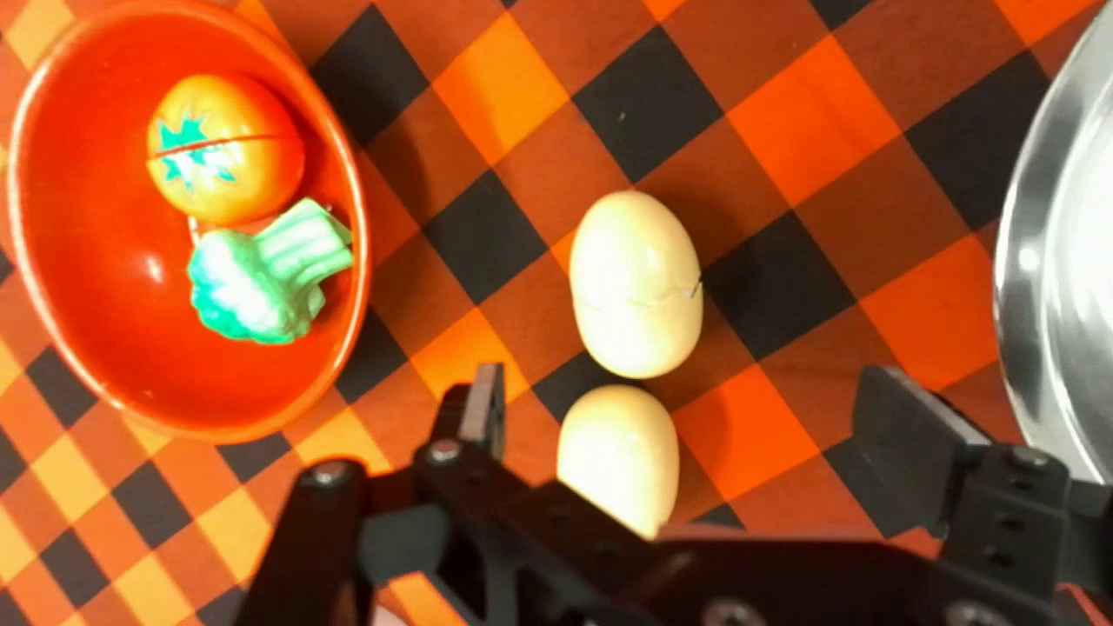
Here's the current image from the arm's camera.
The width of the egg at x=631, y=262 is 0.04 m.
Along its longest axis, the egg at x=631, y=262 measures 0.06 m.
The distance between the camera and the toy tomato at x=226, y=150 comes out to 0.23 m.
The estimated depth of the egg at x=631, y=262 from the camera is 0.19 m.
